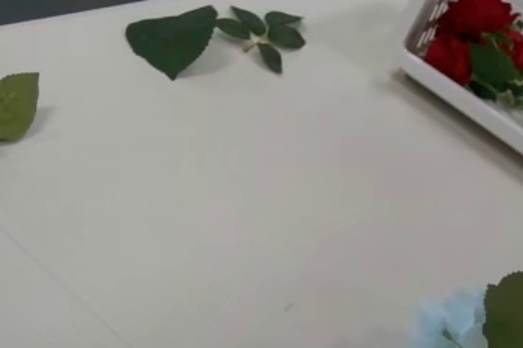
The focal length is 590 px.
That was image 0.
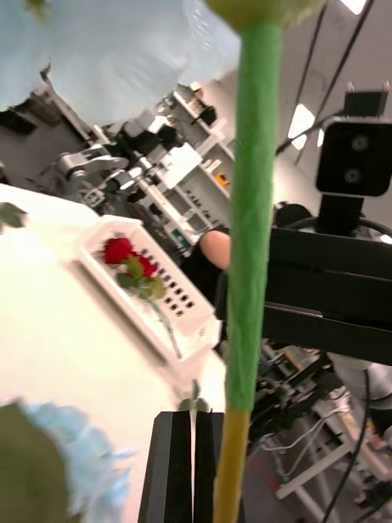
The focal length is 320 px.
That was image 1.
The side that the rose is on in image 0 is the right.
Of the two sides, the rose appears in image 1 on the left.
